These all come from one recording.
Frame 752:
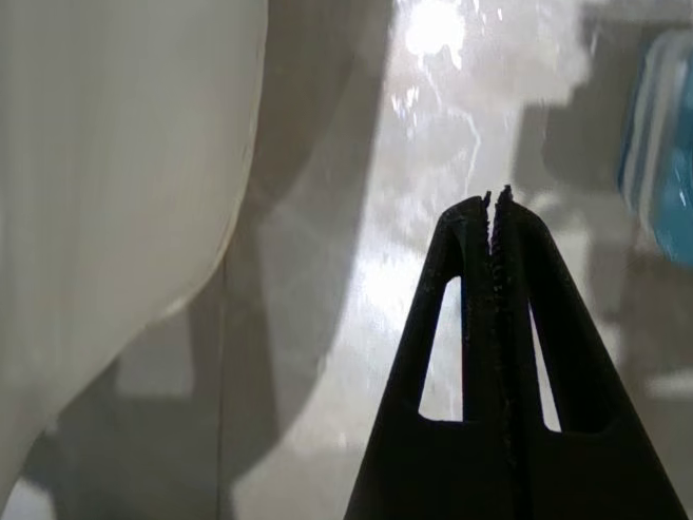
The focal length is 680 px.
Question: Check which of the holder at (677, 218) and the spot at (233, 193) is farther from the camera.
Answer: The spot at (233, 193).

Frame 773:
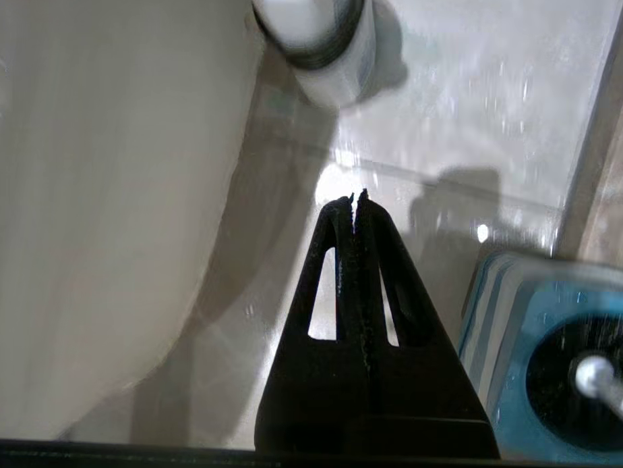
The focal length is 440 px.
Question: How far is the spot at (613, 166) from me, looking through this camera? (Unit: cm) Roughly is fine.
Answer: 33cm.

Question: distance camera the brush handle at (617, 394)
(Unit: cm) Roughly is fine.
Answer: 21cm.

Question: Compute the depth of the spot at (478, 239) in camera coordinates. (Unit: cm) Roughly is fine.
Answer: 40cm.

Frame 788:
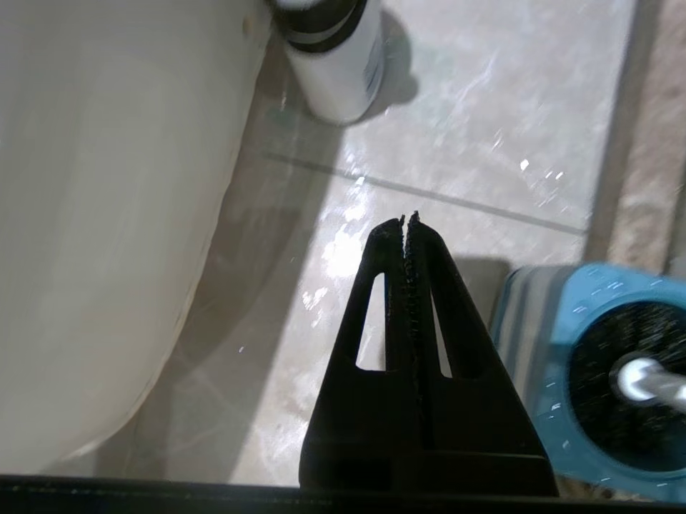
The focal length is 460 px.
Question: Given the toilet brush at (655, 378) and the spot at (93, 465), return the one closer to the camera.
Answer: The toilet brush at (655, 378).

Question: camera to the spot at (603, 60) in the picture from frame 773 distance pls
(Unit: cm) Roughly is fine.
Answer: 37cm.

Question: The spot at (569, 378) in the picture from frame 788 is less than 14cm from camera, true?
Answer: No.

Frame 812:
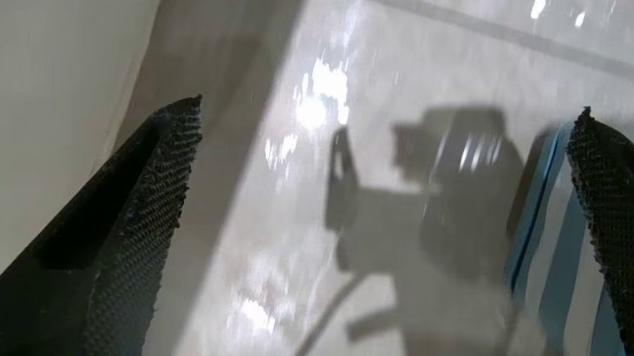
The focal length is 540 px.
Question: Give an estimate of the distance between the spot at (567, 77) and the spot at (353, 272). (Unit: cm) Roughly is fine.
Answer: 18cm.

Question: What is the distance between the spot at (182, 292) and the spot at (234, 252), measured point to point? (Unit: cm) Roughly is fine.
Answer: 4cm.

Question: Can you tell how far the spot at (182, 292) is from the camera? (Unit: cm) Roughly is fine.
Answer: 35cm.

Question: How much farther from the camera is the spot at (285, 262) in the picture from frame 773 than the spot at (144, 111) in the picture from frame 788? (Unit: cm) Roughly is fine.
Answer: 15cm.

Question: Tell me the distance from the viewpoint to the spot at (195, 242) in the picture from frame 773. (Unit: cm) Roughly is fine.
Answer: 40cm.

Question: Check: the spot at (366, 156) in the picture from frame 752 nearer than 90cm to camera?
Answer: Yes.

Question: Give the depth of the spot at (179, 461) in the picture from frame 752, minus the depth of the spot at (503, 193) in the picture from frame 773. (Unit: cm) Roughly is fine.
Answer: 24cm.

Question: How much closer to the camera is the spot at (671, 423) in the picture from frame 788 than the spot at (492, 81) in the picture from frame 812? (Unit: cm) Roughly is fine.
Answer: 12cm.

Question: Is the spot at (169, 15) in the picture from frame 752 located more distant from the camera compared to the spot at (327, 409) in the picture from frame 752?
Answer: No.

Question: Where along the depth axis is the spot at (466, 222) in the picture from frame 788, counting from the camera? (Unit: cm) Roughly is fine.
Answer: 38cm.

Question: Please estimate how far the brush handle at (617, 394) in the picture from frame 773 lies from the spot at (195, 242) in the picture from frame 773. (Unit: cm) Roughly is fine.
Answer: 33cm.

